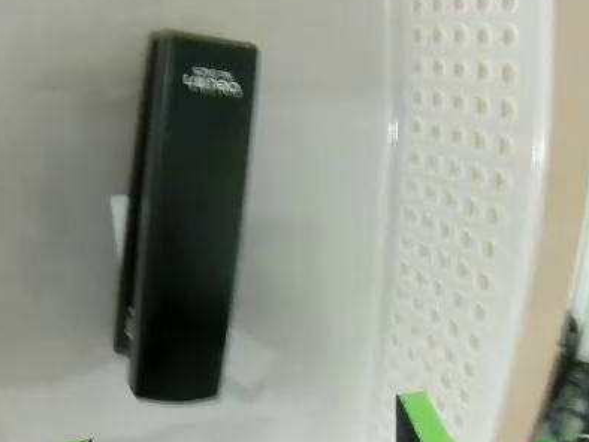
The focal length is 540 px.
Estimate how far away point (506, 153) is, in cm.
15.6
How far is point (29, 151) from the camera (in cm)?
17.6
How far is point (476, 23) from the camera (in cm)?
15.4
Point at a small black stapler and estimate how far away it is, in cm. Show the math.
Position in the image: (187, 214)
Opposite edges: (163, 402), (204, 36)
Size in pixels = √((204 - 163)² + (402 - 36)²) = 368 px
Actual size ≈ 10.9 cm
Distance from the camera = focal length × actual size / size in pixels = 540 × 10.9 / 368 = 16.0 cm
